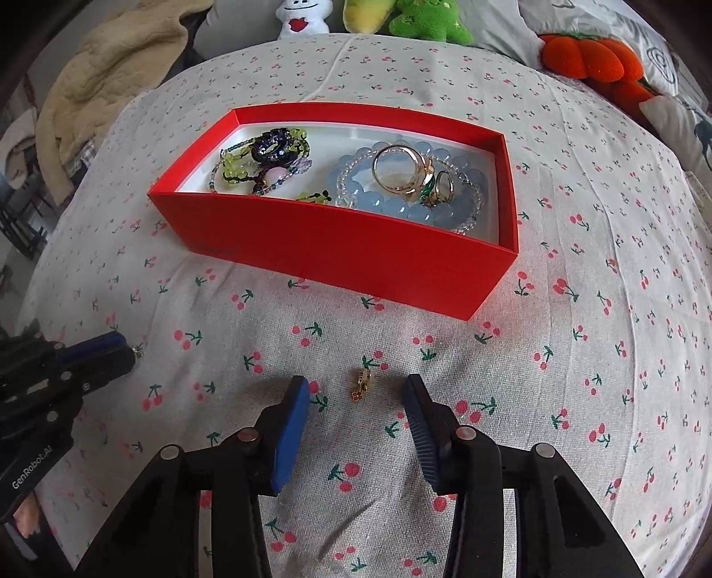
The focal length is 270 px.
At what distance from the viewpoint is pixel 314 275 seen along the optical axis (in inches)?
5.26

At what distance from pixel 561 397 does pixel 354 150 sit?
0.168 metres

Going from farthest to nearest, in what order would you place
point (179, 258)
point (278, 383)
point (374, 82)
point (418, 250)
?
point (374, 82) → point (179, 258) → point (278, 383) → point (418, 250)

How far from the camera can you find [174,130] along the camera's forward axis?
0.771ft

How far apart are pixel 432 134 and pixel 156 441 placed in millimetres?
228

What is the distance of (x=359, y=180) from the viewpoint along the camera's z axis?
0.385 ft

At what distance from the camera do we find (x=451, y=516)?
8.6 cm

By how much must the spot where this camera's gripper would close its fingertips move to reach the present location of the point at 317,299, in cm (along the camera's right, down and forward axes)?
(-2.1, -4.3, 0.5)

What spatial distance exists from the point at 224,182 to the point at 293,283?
0.071 metres

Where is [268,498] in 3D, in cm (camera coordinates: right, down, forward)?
(-3.9, 8.1, 9.5)

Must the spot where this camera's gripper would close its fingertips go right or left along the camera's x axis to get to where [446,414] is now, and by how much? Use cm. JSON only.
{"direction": "right", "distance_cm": 2.9}

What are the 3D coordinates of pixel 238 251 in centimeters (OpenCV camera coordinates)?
(-6.3, -3.2, 13.3)

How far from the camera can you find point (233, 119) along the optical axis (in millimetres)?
142

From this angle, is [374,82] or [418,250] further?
[374,82]

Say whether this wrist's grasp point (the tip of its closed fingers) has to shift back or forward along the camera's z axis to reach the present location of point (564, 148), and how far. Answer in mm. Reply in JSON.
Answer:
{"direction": "forward", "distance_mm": 61}

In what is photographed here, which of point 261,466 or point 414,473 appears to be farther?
point 414,473

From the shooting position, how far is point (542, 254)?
13.8 centimetres

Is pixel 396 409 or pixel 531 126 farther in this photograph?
pixel 531 126

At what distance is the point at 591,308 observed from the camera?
0.119 metres

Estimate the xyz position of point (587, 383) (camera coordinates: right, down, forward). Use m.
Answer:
(0.121, 0.038, 0.103)

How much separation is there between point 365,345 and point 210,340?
0.081m

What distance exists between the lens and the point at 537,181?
16.0cm

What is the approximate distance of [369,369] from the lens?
0.392 ft

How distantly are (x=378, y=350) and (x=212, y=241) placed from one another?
0.349ft

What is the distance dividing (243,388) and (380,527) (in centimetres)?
8.8

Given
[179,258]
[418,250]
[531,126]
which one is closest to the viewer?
[418,250]

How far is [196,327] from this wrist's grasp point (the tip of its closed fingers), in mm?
94
